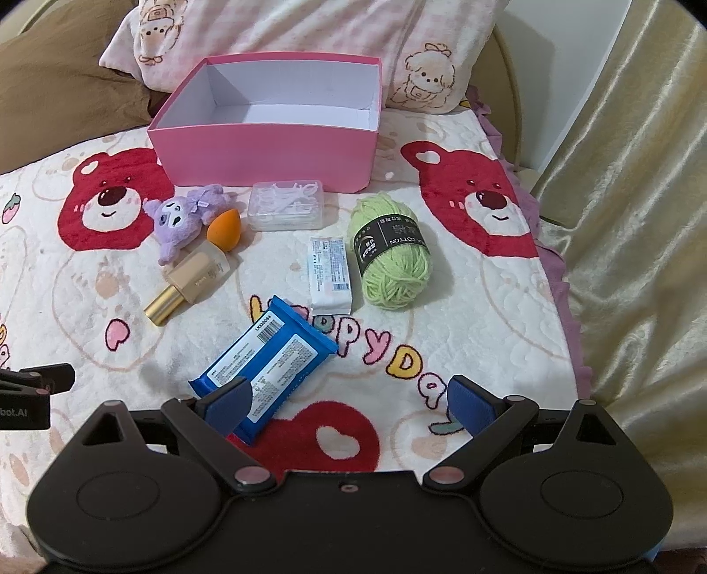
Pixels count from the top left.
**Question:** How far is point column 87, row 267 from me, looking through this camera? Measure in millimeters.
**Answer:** That's 332 mm.

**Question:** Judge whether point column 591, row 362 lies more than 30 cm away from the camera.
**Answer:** Yes

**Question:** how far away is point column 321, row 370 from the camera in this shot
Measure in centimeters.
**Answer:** The depth is 31.5 cm.

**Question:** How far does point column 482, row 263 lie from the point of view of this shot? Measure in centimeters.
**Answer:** Around 38.6 cm.

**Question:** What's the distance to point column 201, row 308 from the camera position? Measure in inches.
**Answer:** 13.0 in, roughly.

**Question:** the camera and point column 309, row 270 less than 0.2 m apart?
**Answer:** No

